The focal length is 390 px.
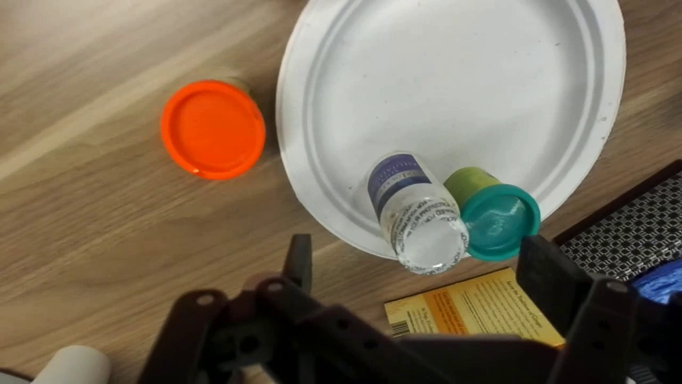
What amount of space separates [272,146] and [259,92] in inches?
1.42

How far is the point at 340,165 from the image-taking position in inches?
10.58

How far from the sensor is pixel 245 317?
0.361 ft

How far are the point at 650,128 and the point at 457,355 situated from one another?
28.5cm

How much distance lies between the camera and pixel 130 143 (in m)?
0.251

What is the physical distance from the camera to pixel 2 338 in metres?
0.310

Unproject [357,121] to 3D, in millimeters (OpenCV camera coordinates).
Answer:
(9, -48, 257)

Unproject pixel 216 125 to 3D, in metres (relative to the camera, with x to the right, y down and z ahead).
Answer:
(-0.065, -0.035, 0.199)

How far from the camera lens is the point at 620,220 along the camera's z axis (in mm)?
287

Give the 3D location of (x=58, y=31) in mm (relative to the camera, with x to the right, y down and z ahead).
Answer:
(-160, -92, 220)

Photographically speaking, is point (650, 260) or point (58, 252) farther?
point (58, 252)

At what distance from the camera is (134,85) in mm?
236

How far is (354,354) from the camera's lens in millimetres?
82

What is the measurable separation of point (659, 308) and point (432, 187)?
4.62 inches

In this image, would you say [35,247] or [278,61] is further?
[35,247]

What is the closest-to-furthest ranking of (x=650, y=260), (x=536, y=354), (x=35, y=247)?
(x=536, y=354), (x=650, y=260), (x=35, y=247)

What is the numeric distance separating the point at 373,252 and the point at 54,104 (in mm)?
225

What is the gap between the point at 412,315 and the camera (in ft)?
1.019

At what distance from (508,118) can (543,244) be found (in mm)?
145

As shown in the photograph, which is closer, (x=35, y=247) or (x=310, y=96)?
(x=310, y=96)

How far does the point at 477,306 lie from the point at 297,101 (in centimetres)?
20.4

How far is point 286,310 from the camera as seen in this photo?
0.104m

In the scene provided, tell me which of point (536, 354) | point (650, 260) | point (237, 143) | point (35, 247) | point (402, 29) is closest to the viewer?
point (536, 354)
